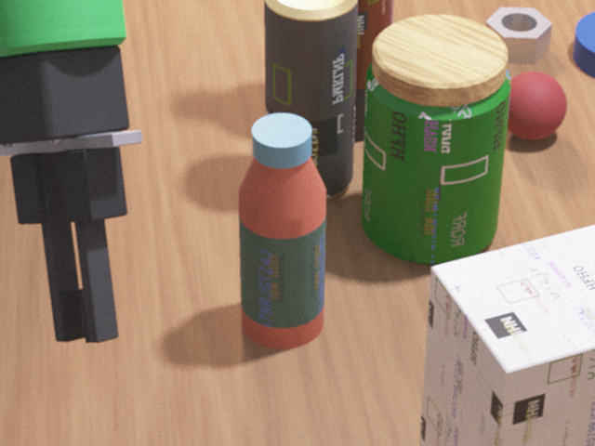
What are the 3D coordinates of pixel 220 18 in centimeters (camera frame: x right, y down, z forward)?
(-5.4, -14.3, 118.4)

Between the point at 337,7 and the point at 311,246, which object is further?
the point at 337,7

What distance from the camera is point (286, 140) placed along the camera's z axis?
0.847 metres

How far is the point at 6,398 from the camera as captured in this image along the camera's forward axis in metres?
0.885

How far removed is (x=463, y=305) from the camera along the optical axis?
70.7 cm

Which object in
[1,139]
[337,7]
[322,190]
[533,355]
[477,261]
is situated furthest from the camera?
[337,7]

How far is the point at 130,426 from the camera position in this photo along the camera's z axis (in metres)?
0.869

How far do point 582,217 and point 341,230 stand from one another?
14.4cm

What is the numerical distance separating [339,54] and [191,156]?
0.145 m

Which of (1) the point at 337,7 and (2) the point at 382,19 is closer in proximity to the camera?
(1) the point at 337,7

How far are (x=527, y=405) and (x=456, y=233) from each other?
10.56 inches

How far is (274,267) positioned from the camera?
88.0 cm

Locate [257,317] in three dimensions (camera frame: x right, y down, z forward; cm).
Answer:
(-2.2, 5.0, 90.7)

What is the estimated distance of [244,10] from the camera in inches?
46.93

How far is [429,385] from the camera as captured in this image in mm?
764

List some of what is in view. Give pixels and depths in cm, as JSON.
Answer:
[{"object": "nut", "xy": [522, 32], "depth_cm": 113.1}, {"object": "jar", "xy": [434, 138], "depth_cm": 91.0}]

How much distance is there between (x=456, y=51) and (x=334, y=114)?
0.307ft

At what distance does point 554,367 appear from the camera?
26.98 inches
